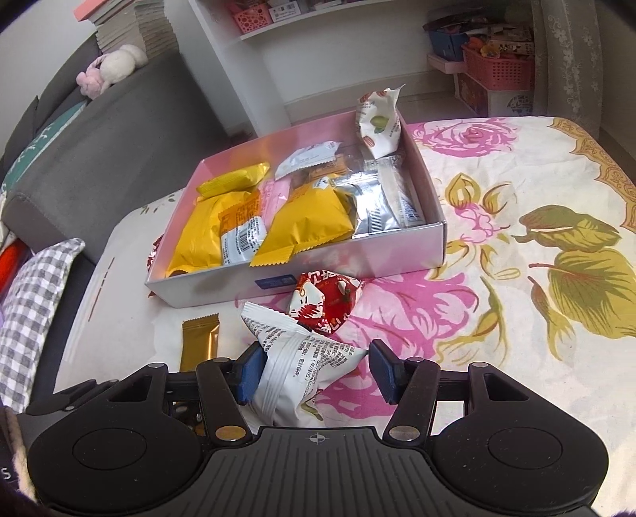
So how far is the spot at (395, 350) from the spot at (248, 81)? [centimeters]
About 85.4 cm apart.
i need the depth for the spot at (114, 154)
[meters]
I'd say 0.525 m.
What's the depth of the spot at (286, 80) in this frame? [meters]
Looks like 0.982 m.
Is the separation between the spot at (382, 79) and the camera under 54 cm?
No.
